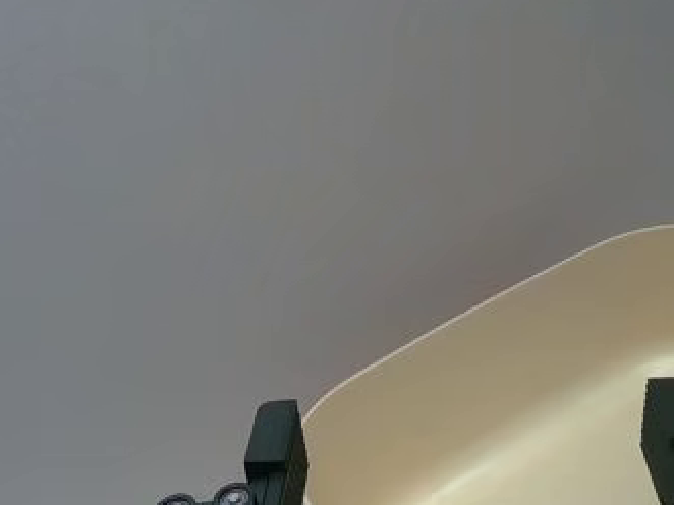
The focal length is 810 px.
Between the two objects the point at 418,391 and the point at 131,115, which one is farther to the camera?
the point at 418,391

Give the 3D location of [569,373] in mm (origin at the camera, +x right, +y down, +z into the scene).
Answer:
(124, 65, 419)

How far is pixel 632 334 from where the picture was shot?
0.426m

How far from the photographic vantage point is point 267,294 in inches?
15.18

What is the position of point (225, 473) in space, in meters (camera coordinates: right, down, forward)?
(-0.054, 0.108, 0.400)

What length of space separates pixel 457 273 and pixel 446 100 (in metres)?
0.091

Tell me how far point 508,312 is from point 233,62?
0.591 feet

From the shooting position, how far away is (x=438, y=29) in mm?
382

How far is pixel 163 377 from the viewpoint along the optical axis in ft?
1.238

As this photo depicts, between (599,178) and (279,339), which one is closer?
(279,339)

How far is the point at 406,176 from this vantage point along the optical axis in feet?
1.298

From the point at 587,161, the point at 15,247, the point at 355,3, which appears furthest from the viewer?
the point at 587,161

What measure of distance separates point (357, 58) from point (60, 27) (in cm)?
12.5

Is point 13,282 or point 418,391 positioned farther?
point 418,391

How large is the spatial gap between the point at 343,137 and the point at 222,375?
12.6 centimetres

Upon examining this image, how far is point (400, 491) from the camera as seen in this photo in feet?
1.280

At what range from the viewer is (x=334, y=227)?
38.9 centimetres

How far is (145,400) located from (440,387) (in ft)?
0.455

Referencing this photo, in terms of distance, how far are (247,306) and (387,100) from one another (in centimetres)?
11.7

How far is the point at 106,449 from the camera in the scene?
0.376m

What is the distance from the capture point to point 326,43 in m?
0.365

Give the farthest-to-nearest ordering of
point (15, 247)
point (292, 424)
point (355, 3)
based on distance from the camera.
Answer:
1. point (355, 3)
2. point (15, 247)
3. point (292, 424)

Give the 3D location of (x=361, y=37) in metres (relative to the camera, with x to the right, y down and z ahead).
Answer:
(0.012, -0.098, 0.369)
